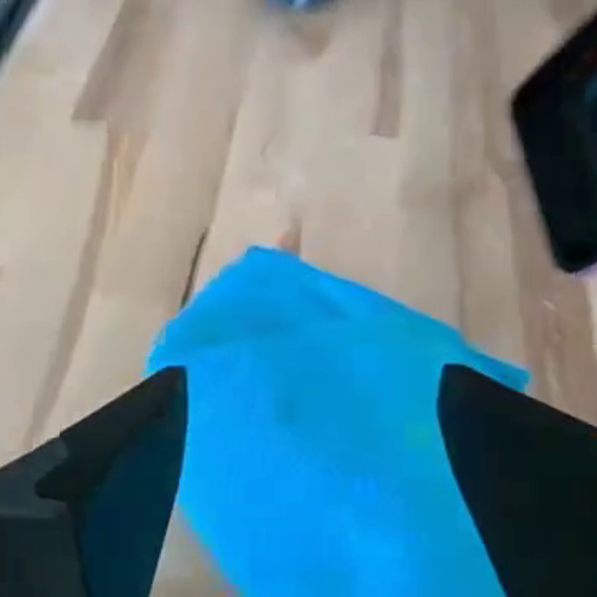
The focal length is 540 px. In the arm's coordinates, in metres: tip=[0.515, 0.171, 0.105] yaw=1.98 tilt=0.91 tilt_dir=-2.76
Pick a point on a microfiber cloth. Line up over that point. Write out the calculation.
Microfiber cloth: at (322, 499)
Going straight down, the gripper lands at: (290, 497)
Error right in the image ≈ 0.012 m
Error up in the image ≈ -0.001 m
Image right, in the arm's axes = (cos(yaw), sin(yaw)) = (cos(1.98), sin(1.98)) = (-0.398, 0.917)
Image up, in the arm's axes = (-sin(yaw), cos(yaw)) = (-0.917, -0.398)
Move = error right * image right + error up * image up = 0.012 * (-0.398, 0.917) + (-0.001) * (-0.917, -0.398) = (-0.004, 0.011) m
New position = tip + move = (0.515, 0.171) + (-0.004, 0.011) = (0.511, 0.182) m
Distance to move = sqrt((-0.004)^2 + 0.011^2) = 0.012 m
Lined up before the move (within 0.02 m)? 0.012 < 0.02, so yes
